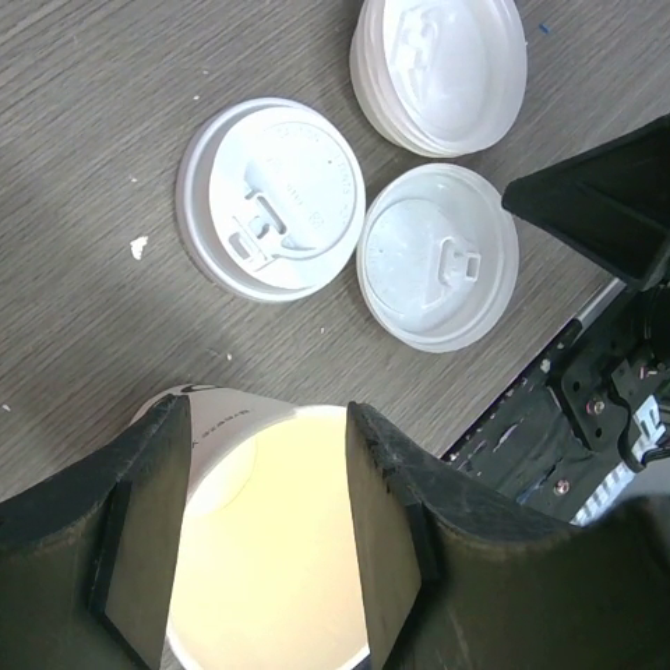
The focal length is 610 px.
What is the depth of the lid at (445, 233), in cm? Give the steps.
True size ≈ 9.4 cm
Opposite edges: (411, 345), (466, 169)
Size in pixels = √((466 - 411)² + (345 - 169)²) = 184 px
Depth = focal length · true size / size in pixels = 610 · 9.4 / 184 = 31.2 cm
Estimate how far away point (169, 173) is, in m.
0.254
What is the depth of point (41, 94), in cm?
22.8
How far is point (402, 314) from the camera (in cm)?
30.5
